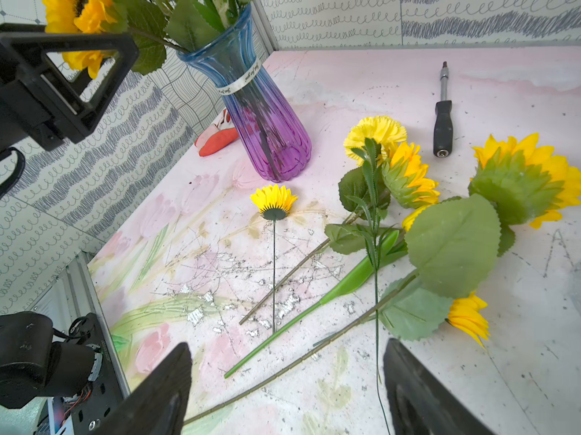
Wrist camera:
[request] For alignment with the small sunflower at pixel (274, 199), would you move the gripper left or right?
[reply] left
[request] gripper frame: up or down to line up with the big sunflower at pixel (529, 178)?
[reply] up
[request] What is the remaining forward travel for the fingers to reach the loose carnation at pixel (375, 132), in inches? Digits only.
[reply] 10.2
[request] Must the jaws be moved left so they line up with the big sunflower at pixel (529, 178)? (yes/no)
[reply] No
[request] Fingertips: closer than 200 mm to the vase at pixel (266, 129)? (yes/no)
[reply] No
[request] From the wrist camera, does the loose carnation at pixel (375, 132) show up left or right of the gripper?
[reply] right
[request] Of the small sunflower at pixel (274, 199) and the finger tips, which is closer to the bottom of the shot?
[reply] The finger tips
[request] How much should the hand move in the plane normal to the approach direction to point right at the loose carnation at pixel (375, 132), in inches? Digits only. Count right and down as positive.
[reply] [4.5, -1.4]
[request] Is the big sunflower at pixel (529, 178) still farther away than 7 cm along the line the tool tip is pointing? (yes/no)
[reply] Yes
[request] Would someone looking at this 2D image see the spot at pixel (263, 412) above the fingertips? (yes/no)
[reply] No
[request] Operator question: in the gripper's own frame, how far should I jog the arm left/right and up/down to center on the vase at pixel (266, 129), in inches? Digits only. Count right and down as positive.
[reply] [-1.1, -1.3]
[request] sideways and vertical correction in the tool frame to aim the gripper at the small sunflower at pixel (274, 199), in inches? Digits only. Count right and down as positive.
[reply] [-0.6, 2.1]
